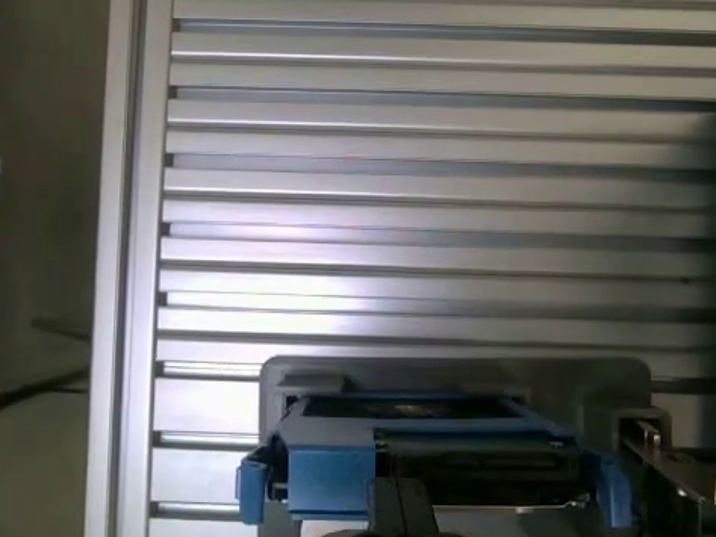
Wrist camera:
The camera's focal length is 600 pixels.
(1) Judge whether pixel x=403, y=153 lies more than 8 in away from the camera. (yes/no)
Solution: yes
(2) Next: depth of pixel x=595, y=207 minus depth of pixel x=582, y=483.
Solution: roughly 6.1 in
(3) Is pixel x=52, y=58 located more distant from the camera compared to pixel x=162, y=448? (yes/no)
Solution: yes
(4) What's the depth of pixel x=454, y=224 in this frame?
Solution: roughly 13.3 in
(5) Estimate the distance from the camera to pixel x=321, y=297.
Solution: roughly 13.3 in
